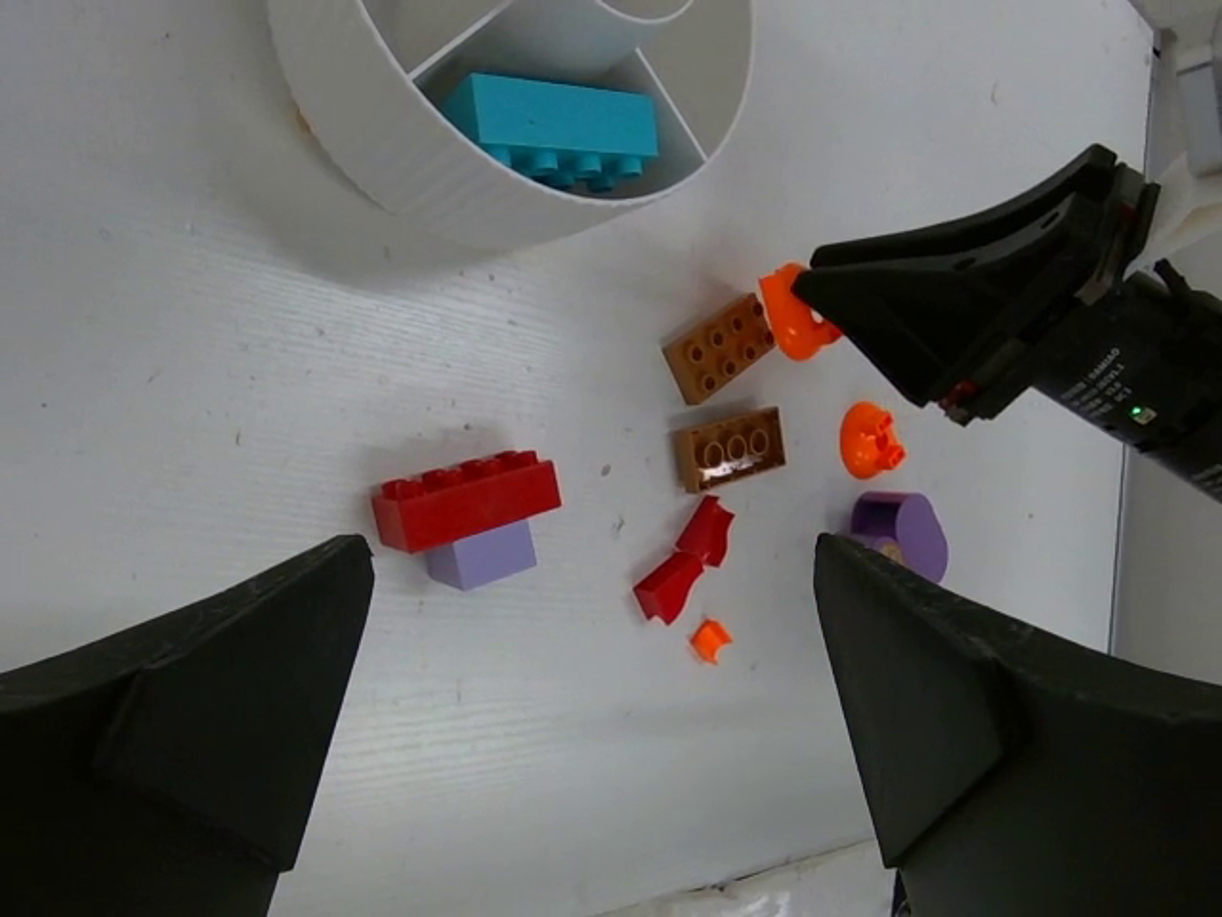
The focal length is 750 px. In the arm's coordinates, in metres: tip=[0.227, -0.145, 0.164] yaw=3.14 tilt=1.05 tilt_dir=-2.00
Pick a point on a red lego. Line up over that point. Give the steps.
Red lego: pixel (440, 507)
Spot straight below the gripper: (356, 521)
Offset right in the image: about 0.021 m
Offset up in the image: about 0.005 m
Image right, in the arm's axes = (cos(yaw), sin(yaw)) = (cos(3.14), sin(3.14)) = (-1.000, 0.002)
Image up, in the arm's axes = (-sin(yaw), cos(yaw)) = (-0.002, -1.000)
Move = offset right * image right + offset up * image up = 0.021 * (-1.000, 0.002) + 0.005 * (-0.002, -1.000) = (-0.021, -0.005) m
Goal = tip + move = (0.227, -0.145) + (-0.021, -0.005) = (0.206, -0.150) m
Distance to move = sqrt((-0.021)^2 + (-0.005)^2) = 0.022 m
Lined up already (within 0.02 m)? 0.022 >= 0.02, so no
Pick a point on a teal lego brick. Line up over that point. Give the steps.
Teal lego brick: pixel (562, 134)
Spot straight below the gripper: (356, 521)
Offset right in the image: about 0.034 m
Offset up in the image: about 0.117 m
Image right, in the arm's axes = (cos(yaw), sin(yaw)) = (cos(3.14), sin(3.14)) = (-1.000, 0.002)
Image up, in the arm's axes = (-sin(yaw), cos(yaw)) = (-0.002, -1.000)
Move = offset right * image right + offset up * image up = 0.034 * (-1.000, 0.002) + 0.117 * (-0.002, -1.000) = (-0.034, -0.117) m
Goal = tip + move = (0.227, -0.145) + (-0.034, -0.117) = (0.193, -0.262) m
Distance to move = sqrt((-0.034)^2 + (-0.117)^2) = 0.122 m
Lined up already (within 0.02 m)? 0.122 >= 0.02, so no
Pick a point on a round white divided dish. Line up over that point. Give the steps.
Round white divided dish: pixel (371, 67)
Spot straight below the gripper: (356, 521)
Offset right in the image: about -0.022 m (as if seen from straight overhead; perspective puts the point's pixel right of the landing spot)
Offset up in the image: about 0.123 m
Image right, in the arm's axes = (cos(yaw), sin(yaw)) = (cos(3.14), sin(3.14)) = (-1.000, 0.002)
Image up, in the arm's axes = (-sin(yaw), cos(yaw)) = (-0.002, -1.000)
Move = offset right * image right + offset up * image up = -0.022 * (-1.000, 0.002) + 0.123 * (-0.002, -1.000) = (0.022, -0.123) m
Goal = tip + move = (0.227, -0.145) + (0.022, -0.123) = (0.249, -0.268) m
Distance to move = sqrt(0.022^2 + (-0.123)^2) = 0.125 m
Lined up already (within 0.02 m)? 0.125 >= 0.02, so no
